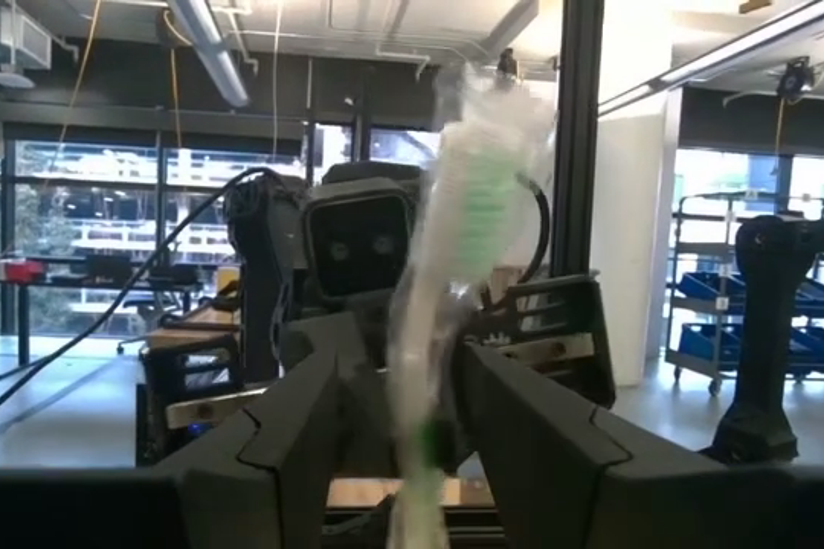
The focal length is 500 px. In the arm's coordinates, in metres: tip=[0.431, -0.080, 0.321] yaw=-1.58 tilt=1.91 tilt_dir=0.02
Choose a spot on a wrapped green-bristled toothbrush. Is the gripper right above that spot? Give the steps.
Wrapped green-bristled toothbrush: at (458, 260)
Going straight down, the gripper lands at: (407, 365)
Offset right in the picture ≈ 0.008 m
Offset up in the picture ≈ -0.011 m (measured in the arm's xy plane; from this camera angle, the point appears above the landing spot)
Picture right, in the arm's axes = (cos(yaw), sin(yaw)) = (cos(-1.58), sin(-1.58)) = (-0.009, -1.000)
Picture up, in the arm's axes = (-sin(yaw), cos(yaw)) = (1.000, -0.009)
Move = offset right × picture right + offset up × picture up = 0.008 × (-0.009, -1.000) + (-0.011) × (1.000, -0.009) = (-0.011, -0.008) m
Goal = tip + move = (0.431, -0.080) + (-0.011, -0.008) = (0.420, -0.088) m
Length of the move = √((-0.011)² + (-0.008)²) = 0.014 m
Lined up (within 0.02 m)? 0.014 < 0.02, so yes
